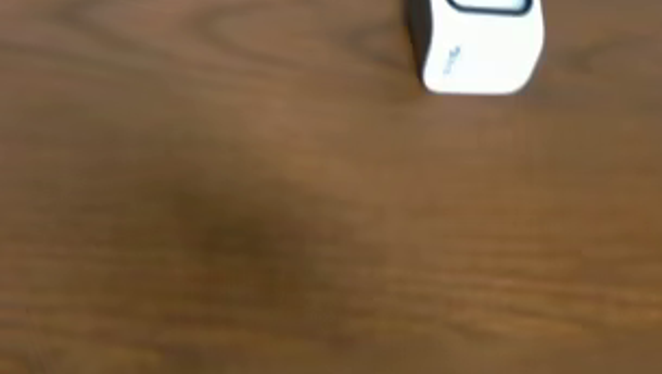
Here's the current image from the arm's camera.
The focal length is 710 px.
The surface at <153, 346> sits 40.6 centimeters from the camera.
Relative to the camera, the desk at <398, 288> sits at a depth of 45.0 centimeters.
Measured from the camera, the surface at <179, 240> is 44.3 centimeters away.
